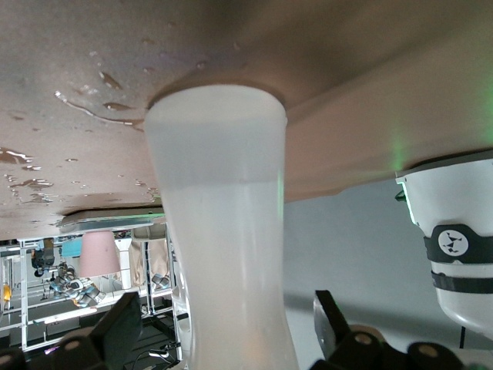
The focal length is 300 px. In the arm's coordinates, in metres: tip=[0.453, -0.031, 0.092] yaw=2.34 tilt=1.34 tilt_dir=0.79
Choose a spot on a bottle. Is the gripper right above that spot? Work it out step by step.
Bottle: pixel (223, 231)
Where the gripper would land: (212, 126)
Error right in the picture: about 0.005 m
Error up in the picture: about 0.047 m, ignoring height (the point only appears below the landing spot because of the viewpoint)
Picture right, in the arm's axes = (cos(yaw), sin(yaw)) = (cos(2.34), sin(2.34)) = (-0.696, 0.718)
Picture up, in the arm's axes = (-sin(yaw), cos(yaw)) = (-0.718, -0.696)
Move = error right * picture right + error up * picture up = 0.005 * (-0.696, 0.718) + 0.047 * (-0.718, -0.696) = (-0.037, -0.029) m
New position = tip + move = (0.453, -0.031) + (-0.037, -0.029) = (0.416, -0.060) m
Length of the move = sqrt((-0.037)^2 + (-0.029)^2) = 0.047 m
Lined up (within 0.02 m)? 0.047 >= 0.02, so no
